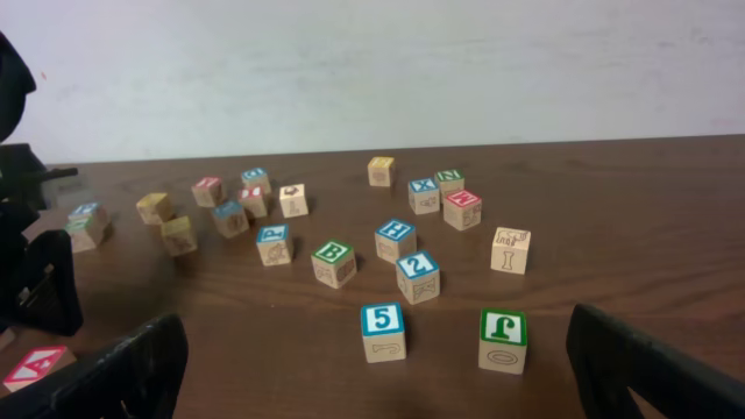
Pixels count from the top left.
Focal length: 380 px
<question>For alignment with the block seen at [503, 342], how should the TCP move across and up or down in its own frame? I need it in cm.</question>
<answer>right by 8.8 and down by 11.4</answer>
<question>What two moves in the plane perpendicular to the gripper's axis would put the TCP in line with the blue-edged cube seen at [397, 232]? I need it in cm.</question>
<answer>right by 2.6 and down by 10.2</answer>
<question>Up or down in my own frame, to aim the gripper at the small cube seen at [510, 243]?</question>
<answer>down</answer>
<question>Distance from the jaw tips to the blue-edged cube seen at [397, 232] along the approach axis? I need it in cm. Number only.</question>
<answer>24.9</answer>
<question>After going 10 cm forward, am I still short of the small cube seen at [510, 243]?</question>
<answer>yes</answer>
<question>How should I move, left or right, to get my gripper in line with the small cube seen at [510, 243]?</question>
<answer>right</answer>
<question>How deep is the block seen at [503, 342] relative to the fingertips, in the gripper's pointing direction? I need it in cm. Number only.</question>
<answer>11.8</answer>
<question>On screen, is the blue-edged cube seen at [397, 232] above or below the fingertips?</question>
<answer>above</answer>
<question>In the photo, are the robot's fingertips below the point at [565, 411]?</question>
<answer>no</answer>
